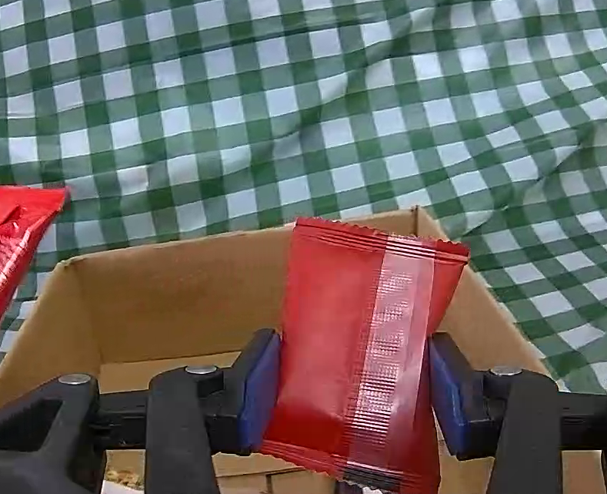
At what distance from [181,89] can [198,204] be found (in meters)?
0.133

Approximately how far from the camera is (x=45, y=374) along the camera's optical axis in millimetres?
349

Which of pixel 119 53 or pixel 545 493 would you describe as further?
pixel 119 53

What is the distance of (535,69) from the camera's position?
0.643 m

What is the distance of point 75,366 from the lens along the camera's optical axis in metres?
0.401

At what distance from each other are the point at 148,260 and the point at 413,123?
363 millimetres

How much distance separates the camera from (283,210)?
0.634 metres

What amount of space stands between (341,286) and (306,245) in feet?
0.053

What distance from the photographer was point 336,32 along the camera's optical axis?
2.069 ft

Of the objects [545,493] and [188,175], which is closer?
[545,493]

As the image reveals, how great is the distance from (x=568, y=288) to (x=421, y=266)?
42.7cm

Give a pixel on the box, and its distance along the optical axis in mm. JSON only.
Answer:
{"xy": [176, 302], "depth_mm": 433}

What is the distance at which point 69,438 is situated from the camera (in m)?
0.076

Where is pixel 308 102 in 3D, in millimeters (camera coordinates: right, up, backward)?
(4, 162, -635)

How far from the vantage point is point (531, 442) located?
2.85 inches

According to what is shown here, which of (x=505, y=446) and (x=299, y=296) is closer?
(x=505, y=446)

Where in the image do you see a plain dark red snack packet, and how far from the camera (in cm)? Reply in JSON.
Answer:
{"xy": [361, 348], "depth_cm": 14.2}

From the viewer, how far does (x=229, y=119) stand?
63.1cm

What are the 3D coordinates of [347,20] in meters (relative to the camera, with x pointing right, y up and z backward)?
(0.048, 0.261, -0.630)
